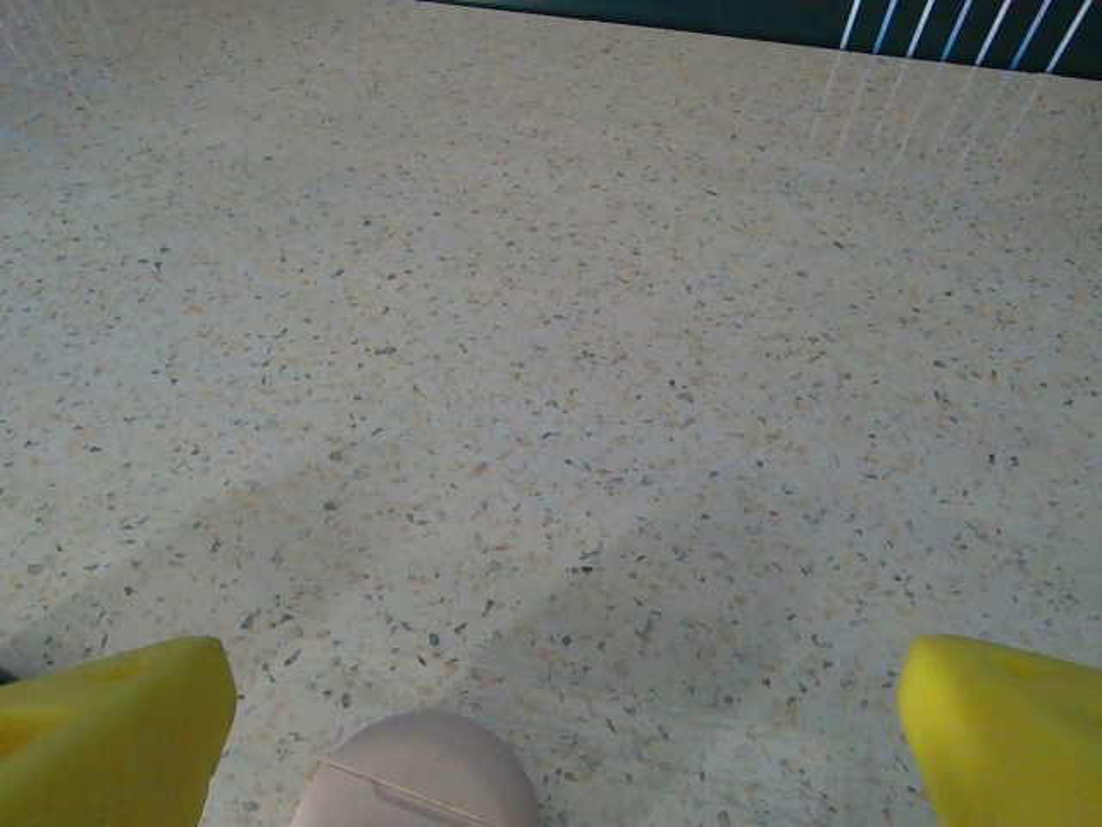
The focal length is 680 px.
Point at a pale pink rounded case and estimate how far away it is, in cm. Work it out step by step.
Location: (422, 781)
Edges: (317, 769), (522, 769)
Size in pixels = 522 - 317 = 205 px
Real size ~ 4.1 cm
Distance from the camera = focal length * real size / size in pixels = 680 * 4.1 / 205 = 13.6 cm
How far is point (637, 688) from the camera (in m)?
0.162
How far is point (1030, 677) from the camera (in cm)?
7.5
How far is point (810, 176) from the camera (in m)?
0.299
